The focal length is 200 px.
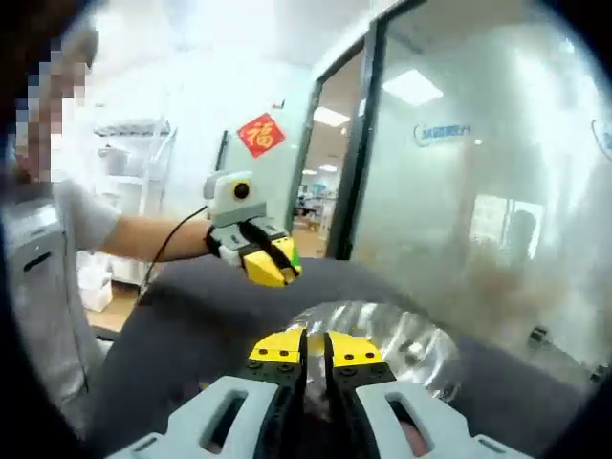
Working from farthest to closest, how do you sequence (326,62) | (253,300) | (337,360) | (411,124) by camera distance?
1. (326,62)
2. (411,124)
3. (253,300)
4. (337,360)

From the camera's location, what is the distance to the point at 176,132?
1471 mm

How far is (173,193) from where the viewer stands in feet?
5.230

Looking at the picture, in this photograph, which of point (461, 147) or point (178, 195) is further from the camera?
point (178, 195)

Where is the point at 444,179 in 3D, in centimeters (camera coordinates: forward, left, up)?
(50.5, -39.4, 16.9)

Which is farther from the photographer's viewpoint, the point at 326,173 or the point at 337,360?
the point at 326,173

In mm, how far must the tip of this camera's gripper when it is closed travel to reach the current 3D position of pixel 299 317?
111

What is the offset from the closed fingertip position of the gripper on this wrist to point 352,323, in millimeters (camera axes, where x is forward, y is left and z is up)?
(119, -40, -62)

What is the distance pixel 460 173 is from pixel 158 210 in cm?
227.4

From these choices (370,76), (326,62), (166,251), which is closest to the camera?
(166,251)

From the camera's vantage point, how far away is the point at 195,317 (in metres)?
0.284

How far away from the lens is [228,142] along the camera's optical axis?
63.19 inches

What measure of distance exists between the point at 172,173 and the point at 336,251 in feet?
5.710

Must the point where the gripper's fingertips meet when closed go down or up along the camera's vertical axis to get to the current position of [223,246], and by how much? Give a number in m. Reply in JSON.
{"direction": "up", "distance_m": 0.041}

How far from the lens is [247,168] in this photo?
1.687 m

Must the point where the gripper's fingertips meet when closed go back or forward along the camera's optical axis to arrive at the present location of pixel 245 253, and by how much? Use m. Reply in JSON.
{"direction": "forward", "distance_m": 0.089}

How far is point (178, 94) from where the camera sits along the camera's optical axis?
1369mm

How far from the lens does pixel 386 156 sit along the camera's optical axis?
76.0 centimetres

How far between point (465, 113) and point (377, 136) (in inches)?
18.02

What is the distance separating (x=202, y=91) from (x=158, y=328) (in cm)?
220.2

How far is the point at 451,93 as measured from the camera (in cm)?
42.7

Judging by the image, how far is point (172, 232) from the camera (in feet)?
0.962

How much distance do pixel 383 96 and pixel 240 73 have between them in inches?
63.65

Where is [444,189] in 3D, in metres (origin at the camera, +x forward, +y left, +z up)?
(0.506, -0.390, 0.136)

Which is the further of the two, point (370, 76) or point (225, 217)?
point (370, 76)

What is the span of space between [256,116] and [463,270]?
192.6 centimetres

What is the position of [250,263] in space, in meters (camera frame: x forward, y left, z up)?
(0.207, 0.068, -0.030)
